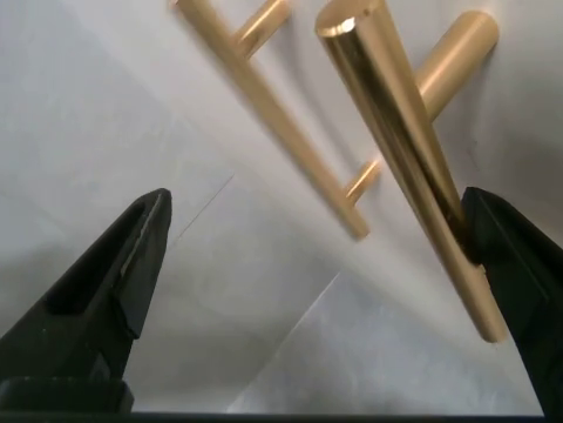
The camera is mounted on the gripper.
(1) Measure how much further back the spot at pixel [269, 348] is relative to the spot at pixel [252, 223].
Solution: About 0.163 m.
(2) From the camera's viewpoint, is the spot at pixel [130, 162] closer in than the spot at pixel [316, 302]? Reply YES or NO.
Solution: YES.
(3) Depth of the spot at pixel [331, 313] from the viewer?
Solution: About 0.841 m.
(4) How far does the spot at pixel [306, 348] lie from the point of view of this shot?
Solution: About 0.826 m.
